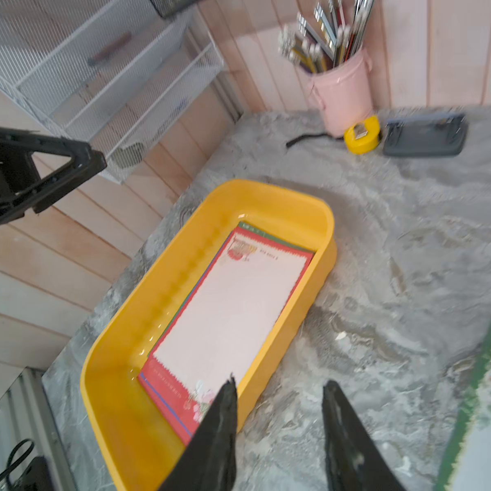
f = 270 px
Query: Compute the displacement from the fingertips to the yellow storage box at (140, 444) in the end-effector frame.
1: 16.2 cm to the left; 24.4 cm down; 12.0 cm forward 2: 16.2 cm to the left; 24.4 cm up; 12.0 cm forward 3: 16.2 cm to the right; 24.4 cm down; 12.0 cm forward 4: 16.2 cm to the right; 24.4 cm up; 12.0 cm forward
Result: 1
